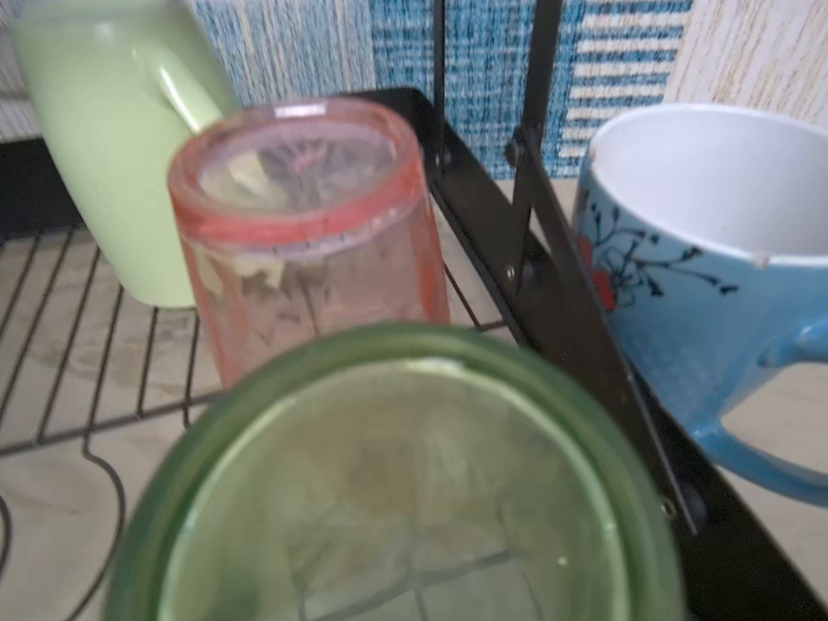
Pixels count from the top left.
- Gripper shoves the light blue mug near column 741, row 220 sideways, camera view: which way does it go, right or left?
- right
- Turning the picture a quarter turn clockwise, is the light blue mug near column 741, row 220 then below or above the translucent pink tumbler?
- below
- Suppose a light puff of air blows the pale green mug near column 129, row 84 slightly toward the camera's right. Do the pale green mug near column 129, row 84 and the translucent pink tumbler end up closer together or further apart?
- closer together
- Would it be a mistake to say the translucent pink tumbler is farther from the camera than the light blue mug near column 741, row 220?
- yes
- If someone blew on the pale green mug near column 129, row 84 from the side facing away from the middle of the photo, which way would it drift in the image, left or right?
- right
